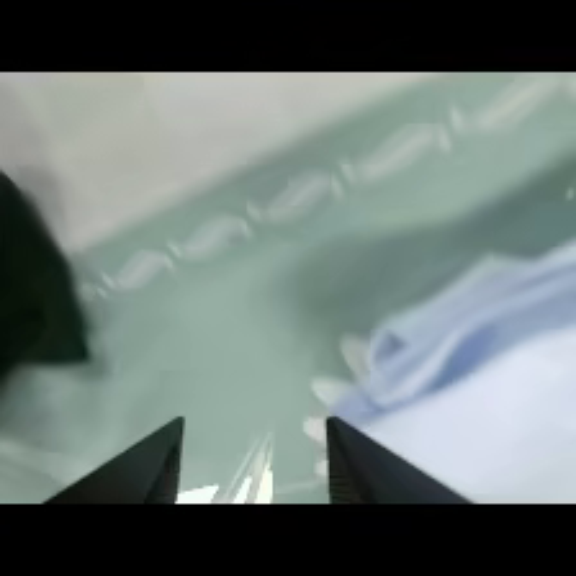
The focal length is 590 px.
Question: depth from camera for the spot at (531, 441)
Give it in millimeters.
Answer: Estimated at 221 mm.

Question: What's the camera's distance to the spot at (201, 417) in millimeters?
Answer: Looks like 269 mm.

Question: Please verify whether the lens is less than 600 mm from the spot at (410, 446).
Answer: yep

Question: Checking: how far is the spot at (201, 417) from the spot at (531, 441) in millimeters?
Answer: About 136 mm.

Question: The spot at (363, 273) is how far from the camera in millimeters?
Answer: Roughly 217 mm.

Question: Is distance camera to the spot at (410, 201) smaller than 300 mm?
Answer: yep

